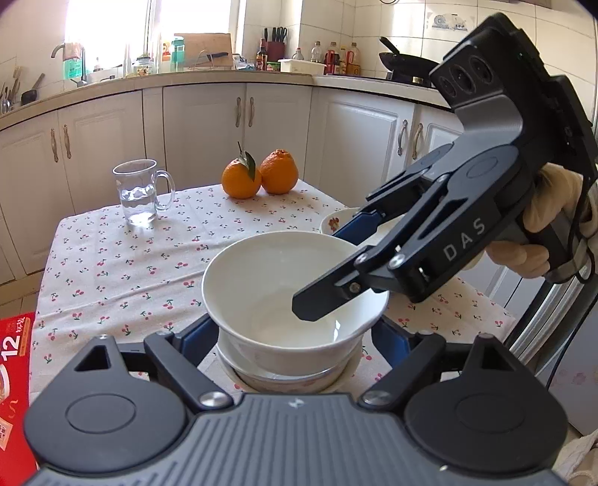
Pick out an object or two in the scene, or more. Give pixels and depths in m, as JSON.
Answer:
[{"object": "cherry-print tablecloth", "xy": [123, 269], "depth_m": 0.322}, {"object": "white bowl", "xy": [283, 288], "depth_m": 0.197}]

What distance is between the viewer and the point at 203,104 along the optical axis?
1021 mm

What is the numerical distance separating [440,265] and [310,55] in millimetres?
1701

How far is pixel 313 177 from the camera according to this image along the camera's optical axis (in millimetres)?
1479

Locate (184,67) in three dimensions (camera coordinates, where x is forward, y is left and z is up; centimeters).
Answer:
(114.5, 58.6, 96.7)

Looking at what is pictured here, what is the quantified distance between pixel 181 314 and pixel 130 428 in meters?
0.252

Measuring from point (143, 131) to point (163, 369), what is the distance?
1.161 m

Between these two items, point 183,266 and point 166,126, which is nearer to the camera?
point 183,266

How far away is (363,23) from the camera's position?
131.3cm

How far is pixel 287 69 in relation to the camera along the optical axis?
1.186 m

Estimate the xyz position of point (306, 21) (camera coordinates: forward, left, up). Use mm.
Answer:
(1223, -61, 1351)

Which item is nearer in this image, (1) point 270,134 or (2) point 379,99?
(2) point 379,99

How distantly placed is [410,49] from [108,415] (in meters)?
1.753

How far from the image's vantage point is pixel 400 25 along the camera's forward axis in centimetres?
113.1

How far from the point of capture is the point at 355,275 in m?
0.115

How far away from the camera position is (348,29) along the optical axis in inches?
54.02

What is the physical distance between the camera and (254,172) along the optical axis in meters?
0.500

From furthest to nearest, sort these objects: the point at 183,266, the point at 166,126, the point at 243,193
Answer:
the point at 166,126
the point at 243,193
the point at 183,266
